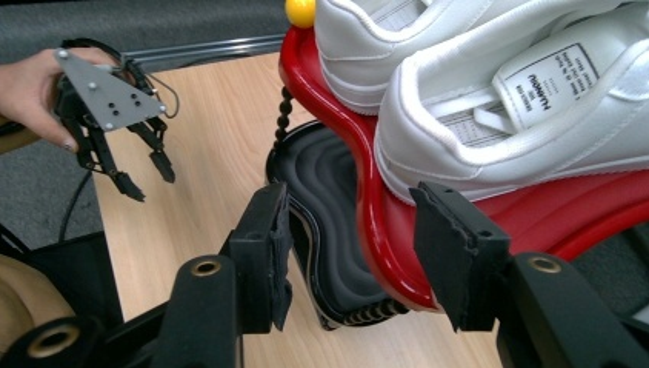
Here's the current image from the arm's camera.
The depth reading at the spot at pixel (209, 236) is 0.517 metres.
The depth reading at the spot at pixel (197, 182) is 0.550 metres.
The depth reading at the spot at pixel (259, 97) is 0.647 metres.
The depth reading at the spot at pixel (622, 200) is 0.209 metres.
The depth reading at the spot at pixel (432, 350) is 0.511 metres.
